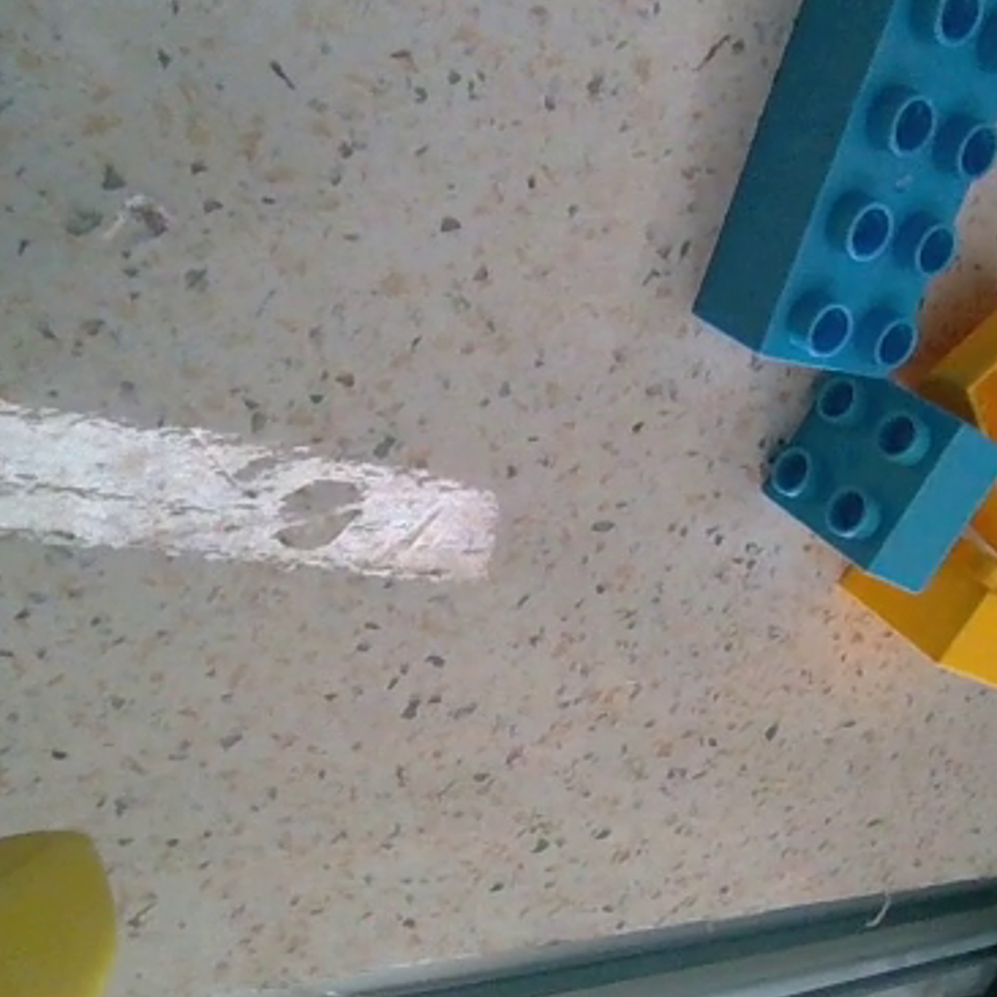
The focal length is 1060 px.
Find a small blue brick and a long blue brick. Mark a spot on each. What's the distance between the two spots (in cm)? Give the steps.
Small blue brick: pixel (886, 478), depth ~ 19.1 cm
Long blue brick: pixel (875, 143), depth ~ 15.6 cm
Gap in the image plane ~ 5.0 cm
Depth gap = 19.1 - 15.6 = 3.5 cm
Total distance = sqrt(gap in the image plane**2 + depth gap**2) = sqrt(5.0**2 + 3.5**2) = 6.1 cm
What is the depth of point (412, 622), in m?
0.18
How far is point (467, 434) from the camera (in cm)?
16.9
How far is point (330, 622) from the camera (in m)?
0.17
